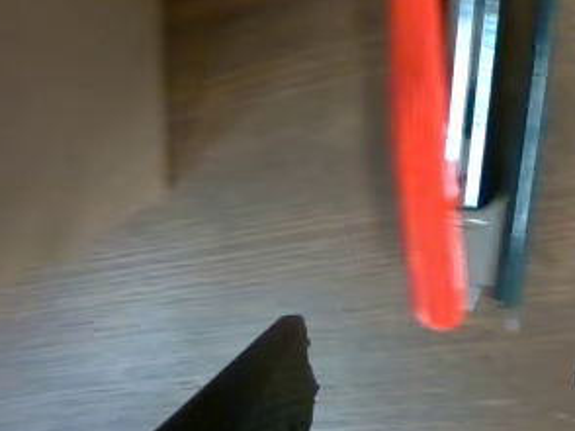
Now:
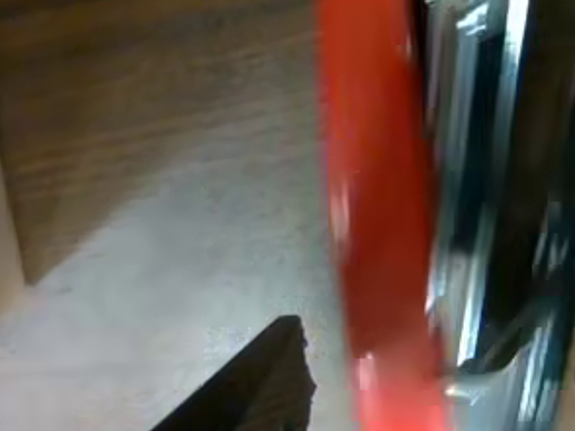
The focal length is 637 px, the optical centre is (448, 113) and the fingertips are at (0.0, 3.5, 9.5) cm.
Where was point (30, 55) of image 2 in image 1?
[188, 26]
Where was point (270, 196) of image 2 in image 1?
[341, 117]
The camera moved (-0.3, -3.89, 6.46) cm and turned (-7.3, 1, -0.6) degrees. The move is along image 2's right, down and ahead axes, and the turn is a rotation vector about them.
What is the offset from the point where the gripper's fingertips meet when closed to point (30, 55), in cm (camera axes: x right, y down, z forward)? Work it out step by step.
Match in image 1: (188, 26)
Lens distortion: small
With the camera's turn undone = (188, 26) rotated by (7.3, -1, 0.6) degrees = (169, -62)
Parallax in x = 169 - 30 = 139 px
Pixels from centre = 169 - 448 = -279 px
Depth = (focal length * move right - pixels from centre * move ahead) / parallax = (637 * (-0.3) - (-279) * 6.46) / 139 = (-191.1 - (-1802.34)) / 139 = 1611.24 / 139 = 11.6 cm
Right of the camera = (x - centre x) * depth / focal length = (30 - 448) * 11.6 / 637 = -7.6 cm
Down from the camera = (y - centre y) * depth / focal length = (55 - 113) * 11.6 / 637 = -1.1 cm
From the fingertips = (right, down, depth) - fingertips = (-7.6, -1.1, 11.6) - (0.0, 3.5, 9.5) = (-7.6, -4.6, 2.1) cm
Between the fingers? no
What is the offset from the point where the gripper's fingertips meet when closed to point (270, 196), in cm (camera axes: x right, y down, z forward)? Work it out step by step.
Match in image 1: (341, 117)
Lens distortion: small
With the camera's turn undone = (341, 117) rotated by (7.3, -1, 0.6) degrees = (329, 34)
Parallax in y = 34 - 196 = -162 px
Pixels from centre = 34 - 113 = -79 px
Depth = (focal length * move down - pixels from centre * move ahead) / parallax = (637 * (-3.89) - (-79) * 6.46) / (-162) = (-2477.93 - (-510.34)) / (-162) = -1967.59 / (-162) = 12.1 cm
Right of the camera = (x - centre x) * depth / focal length = (270 - 448) * 12.1 / 637 = -3.4 cm
Down from the camera = (y - centre y) * depth / focal length = (196 - 113) * 12.1 / 637 = 1.6 cm
From the fingertips = (right, down, depth) - fingertips = (-3.4, 1.6, 12.1) - (0.0, 3.5, 9.5) = (-3.4, -1.9, 2.6) cm
Between the fingers? no
